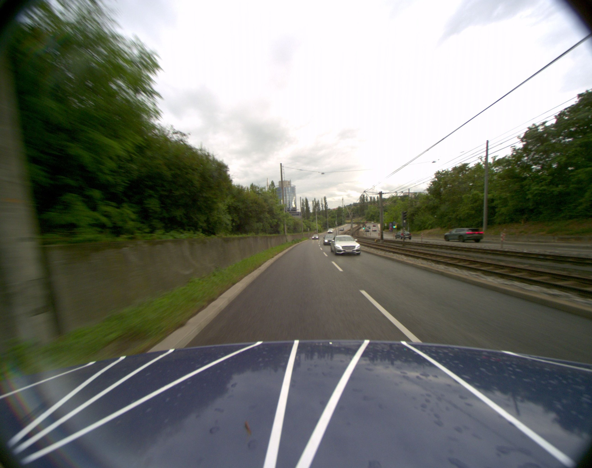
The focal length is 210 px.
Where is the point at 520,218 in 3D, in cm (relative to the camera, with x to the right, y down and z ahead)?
(2455, -195, 2281)

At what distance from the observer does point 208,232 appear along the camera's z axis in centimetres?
1106

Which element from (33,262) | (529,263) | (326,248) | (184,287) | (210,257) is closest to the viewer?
(33,262)

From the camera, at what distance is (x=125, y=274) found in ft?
12.7

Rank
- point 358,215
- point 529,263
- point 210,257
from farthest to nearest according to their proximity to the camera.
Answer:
point 358,215 > point 529,263 > point 210,257

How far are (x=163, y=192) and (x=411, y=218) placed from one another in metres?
55.8

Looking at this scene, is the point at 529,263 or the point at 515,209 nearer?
the point at 529,263

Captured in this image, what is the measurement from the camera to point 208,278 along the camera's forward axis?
22.7ft

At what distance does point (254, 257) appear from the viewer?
12803 millimetres

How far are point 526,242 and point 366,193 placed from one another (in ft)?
50.4

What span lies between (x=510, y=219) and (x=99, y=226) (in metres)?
35.5

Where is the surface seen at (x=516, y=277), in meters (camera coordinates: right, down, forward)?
(7.64, 1.44, 7.23)

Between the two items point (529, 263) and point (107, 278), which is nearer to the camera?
point (107, 278)

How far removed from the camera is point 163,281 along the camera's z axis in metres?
4.87

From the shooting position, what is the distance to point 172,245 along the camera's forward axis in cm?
564

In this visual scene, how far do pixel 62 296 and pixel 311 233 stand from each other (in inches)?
2878

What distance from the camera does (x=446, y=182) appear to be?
3685 centimetres

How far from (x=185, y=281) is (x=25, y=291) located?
133 inches

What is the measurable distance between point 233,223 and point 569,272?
16.1 meters

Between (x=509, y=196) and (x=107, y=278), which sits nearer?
(x=107, y=278)

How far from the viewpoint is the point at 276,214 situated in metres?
25.3

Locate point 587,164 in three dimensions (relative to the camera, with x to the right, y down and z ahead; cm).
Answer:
(2441, -601, 1748)

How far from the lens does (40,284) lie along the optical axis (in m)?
2.65
